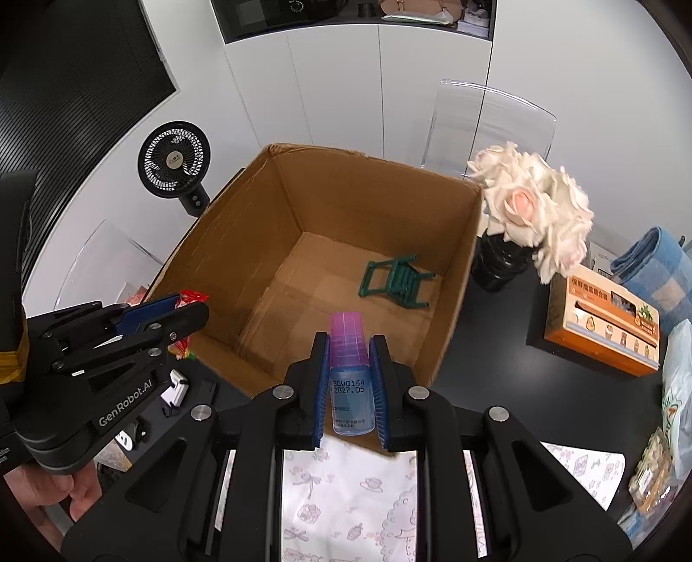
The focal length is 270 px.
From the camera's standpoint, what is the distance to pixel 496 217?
0.27 metres

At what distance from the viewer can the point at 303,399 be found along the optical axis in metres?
0.08

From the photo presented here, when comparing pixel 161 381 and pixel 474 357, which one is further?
pixel 474 357

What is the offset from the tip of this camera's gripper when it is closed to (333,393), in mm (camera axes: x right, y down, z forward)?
(-7, 16, -20)

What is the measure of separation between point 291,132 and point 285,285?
121.2 cm

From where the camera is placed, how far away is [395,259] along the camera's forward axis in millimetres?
390

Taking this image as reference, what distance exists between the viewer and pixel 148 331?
4.22 inches

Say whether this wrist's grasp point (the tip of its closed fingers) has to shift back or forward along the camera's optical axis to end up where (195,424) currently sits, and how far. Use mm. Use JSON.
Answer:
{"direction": "back", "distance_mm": 72}

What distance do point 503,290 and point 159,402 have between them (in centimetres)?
66.9

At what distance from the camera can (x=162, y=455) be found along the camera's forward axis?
44 millimetres

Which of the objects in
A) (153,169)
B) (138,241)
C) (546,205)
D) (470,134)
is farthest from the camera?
(138,241)

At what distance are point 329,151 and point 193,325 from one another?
24.9 centimetres

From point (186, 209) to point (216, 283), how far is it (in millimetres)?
594

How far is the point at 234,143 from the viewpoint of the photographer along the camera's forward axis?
1.38 metres

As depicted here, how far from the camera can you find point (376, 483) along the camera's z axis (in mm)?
298

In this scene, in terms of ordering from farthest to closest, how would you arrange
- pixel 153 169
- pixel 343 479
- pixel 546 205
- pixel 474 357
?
pixel 153 169 > pixel 474 357 > pixel 343 479 > pixel 546 205

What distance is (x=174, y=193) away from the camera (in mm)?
624

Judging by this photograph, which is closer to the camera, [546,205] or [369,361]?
[369,361]

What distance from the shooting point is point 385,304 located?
16.29 inches

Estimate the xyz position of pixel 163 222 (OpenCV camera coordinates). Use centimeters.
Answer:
(-93.8, -26.8, 111.6)

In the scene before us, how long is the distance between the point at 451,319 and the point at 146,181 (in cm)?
77.1

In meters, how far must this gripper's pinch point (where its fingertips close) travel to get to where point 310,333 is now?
0.29

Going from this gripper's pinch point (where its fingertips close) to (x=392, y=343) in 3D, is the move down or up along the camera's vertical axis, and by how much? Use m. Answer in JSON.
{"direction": "down", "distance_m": 0.064}

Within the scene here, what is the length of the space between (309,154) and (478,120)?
889 mm

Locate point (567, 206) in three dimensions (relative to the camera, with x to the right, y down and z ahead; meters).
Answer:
(0.266, -0.082, 0.232)

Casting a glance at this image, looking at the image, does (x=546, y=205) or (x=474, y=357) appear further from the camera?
(x=474, y=357)

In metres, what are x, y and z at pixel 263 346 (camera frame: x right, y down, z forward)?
(-0.133, 0.114, 0.401)
